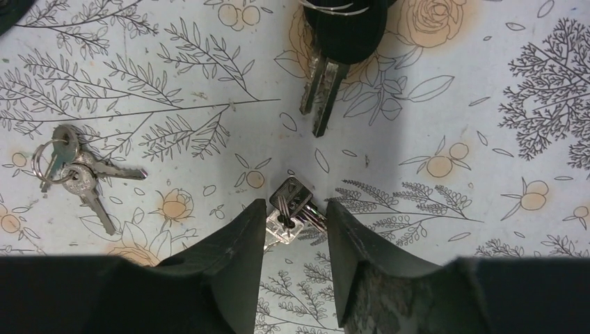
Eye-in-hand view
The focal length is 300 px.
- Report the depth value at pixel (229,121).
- 6 inches
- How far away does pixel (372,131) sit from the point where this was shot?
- 6 inches
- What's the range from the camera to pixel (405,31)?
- 5 inches
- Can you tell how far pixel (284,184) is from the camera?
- 6 inches
